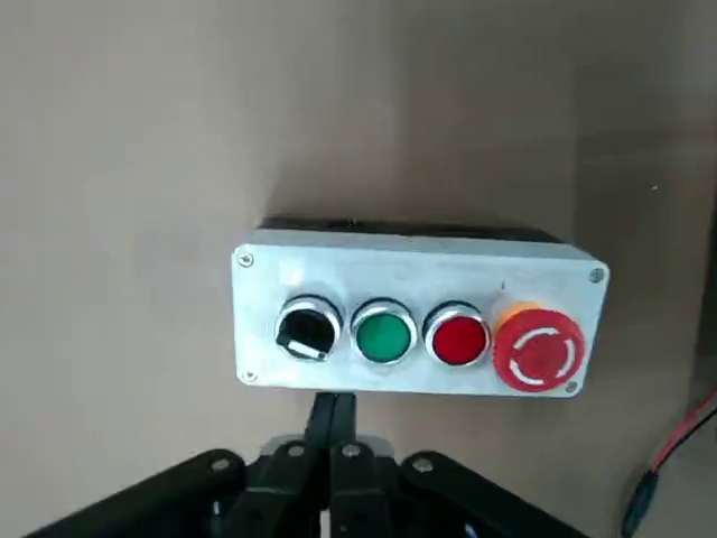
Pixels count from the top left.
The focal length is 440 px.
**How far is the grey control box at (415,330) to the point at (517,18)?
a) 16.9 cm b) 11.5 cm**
a)

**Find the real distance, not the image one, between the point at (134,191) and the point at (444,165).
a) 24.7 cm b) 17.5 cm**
b)

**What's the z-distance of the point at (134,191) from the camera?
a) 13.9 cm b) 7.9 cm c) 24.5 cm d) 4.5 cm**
c)

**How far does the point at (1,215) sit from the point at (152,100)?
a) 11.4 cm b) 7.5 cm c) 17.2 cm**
a)

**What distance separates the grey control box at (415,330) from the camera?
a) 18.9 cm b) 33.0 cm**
a)

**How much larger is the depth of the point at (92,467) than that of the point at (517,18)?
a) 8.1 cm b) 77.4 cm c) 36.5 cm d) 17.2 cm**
a)

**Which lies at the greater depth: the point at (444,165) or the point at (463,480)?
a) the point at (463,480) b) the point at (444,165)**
b)

